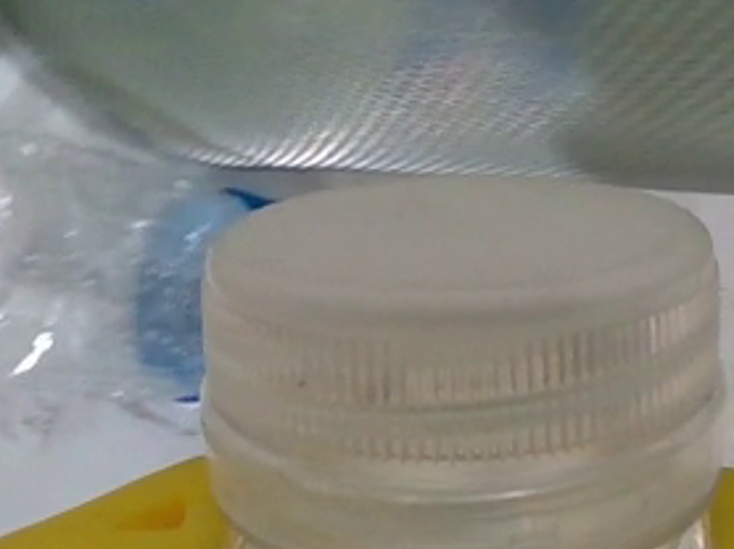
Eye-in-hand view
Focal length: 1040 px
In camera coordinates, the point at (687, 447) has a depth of 7 cm.
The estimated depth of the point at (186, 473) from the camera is 9 cm.
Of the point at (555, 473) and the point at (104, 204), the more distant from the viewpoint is the point at (104, 204).
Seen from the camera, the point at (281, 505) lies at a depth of 7 cm.
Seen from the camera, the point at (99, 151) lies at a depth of 31 cm.
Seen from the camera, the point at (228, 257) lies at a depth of 8 cm.
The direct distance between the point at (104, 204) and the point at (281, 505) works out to 26 cm.
